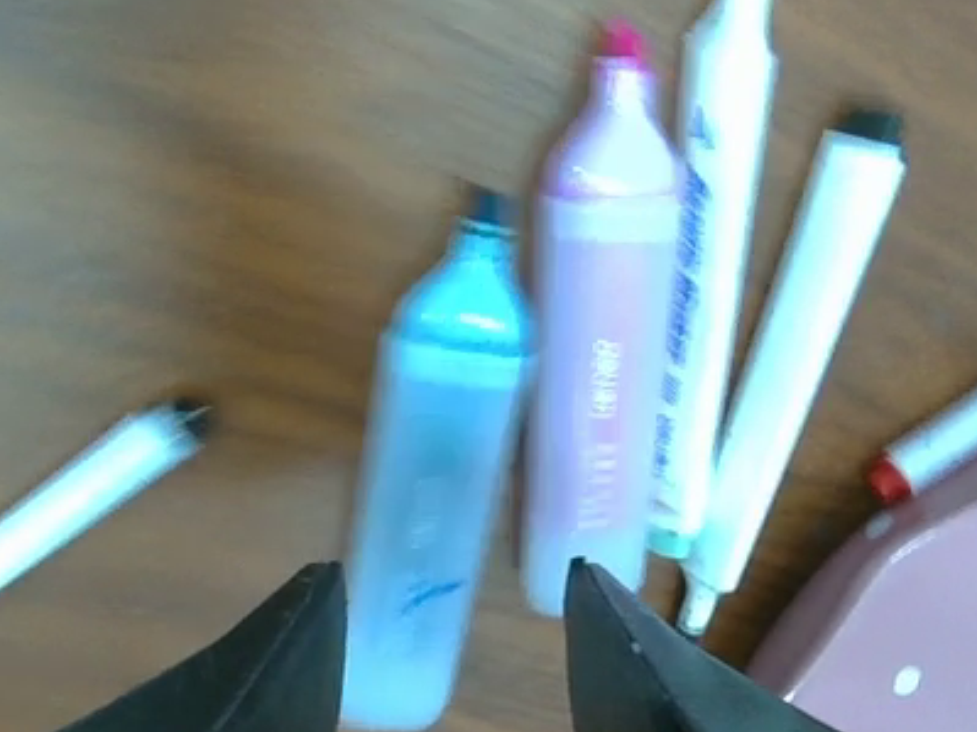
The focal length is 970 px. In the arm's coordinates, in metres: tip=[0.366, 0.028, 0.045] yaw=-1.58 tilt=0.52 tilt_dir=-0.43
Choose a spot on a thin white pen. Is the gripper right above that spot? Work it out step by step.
Thin white pen: pixel (155, 439)
Spot straight below the gripper: (418, 507)
Gap right in the image ~ -0.044 m
Gap up in the image ~ 0.014 m
Image right, in the arm's axes = (cos(yaw), sin(yaw)) = (cos(-1.58), sin(-1.58)) = (-0.009, -1.000)
Image up, in the arm's axes = (-sin(yaw), cos(yaw)) = (1.000, -0.009)
Move = gap right * image right + gap up * image up = -0.044 * (-0.009, -1.000) + 0.014 * (1.000, -0.009) = (0.014, 0.044) m
Target = tip + move = (0.366, 0.028) + (0.014, 0.044) = (0.380, 0.072) m
Length of the move = sqrt(0.014**2 + 0.044**2) = 0.046 m
Lined up (within 0.02 m)? 0.046 >= 0.02, so no
